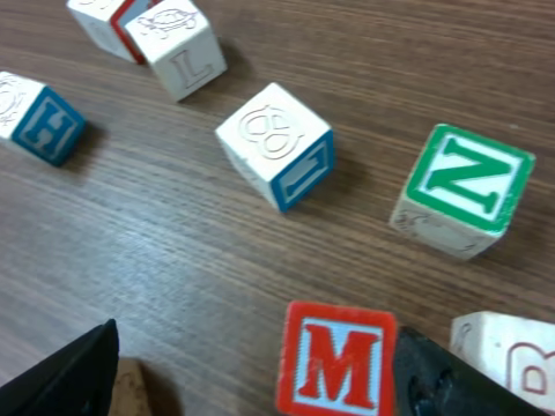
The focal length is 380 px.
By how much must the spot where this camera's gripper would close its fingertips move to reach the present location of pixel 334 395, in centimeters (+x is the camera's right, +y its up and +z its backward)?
(2.1, -1.5, -0.5)

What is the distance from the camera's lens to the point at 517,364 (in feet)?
0.321

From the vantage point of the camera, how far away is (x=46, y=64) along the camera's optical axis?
0.205 meters

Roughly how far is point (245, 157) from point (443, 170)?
0.207 ft

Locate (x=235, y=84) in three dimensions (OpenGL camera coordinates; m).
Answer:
(-0.021, 0.059, -0.179)

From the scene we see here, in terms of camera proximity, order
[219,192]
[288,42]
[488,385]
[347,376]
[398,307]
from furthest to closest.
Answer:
[288,42] > [219,192] > [398,307] > [347,376] > [488,385]

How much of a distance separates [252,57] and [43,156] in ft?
0.361

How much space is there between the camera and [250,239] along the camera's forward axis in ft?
0.493

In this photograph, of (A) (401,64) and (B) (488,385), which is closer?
(B) (488,385)

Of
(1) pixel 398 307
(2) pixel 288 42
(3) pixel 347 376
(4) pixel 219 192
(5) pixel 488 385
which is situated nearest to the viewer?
(5) pixel 488 385

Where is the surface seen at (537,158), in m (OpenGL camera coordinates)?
(0.098, 0.019, -0.147)

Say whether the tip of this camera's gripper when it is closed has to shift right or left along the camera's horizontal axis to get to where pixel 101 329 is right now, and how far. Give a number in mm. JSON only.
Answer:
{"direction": "left", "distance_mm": 35}

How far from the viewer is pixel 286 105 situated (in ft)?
0.436

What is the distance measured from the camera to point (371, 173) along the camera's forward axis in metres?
0.153

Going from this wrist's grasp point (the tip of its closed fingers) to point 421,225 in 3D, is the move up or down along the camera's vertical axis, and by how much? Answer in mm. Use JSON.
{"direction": "up", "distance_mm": 29}

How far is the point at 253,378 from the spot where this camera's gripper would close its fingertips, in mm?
45

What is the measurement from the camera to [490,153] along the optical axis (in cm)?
11.8

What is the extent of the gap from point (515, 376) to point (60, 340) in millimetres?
156

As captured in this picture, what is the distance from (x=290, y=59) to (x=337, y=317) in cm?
12.6

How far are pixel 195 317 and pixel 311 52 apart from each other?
13.1 centimetres

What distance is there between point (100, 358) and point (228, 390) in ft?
0.204

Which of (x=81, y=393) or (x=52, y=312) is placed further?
(x=52, y=312)

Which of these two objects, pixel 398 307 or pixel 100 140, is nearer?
pixel 398 307

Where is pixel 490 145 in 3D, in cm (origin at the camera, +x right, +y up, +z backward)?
(6.5, 1.9, -11.9)

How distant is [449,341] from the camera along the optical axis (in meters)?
0.128

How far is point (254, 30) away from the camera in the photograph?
0.190 meters

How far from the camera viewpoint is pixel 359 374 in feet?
0.330
